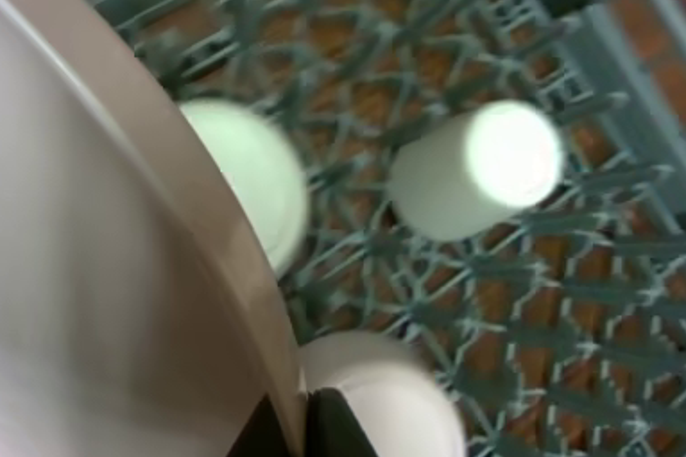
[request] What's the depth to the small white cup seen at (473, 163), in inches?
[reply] Roughly 11.6 in.
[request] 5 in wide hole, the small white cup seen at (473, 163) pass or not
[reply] Yes.
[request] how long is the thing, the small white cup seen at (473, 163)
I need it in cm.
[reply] Roughly 10.4 cm.
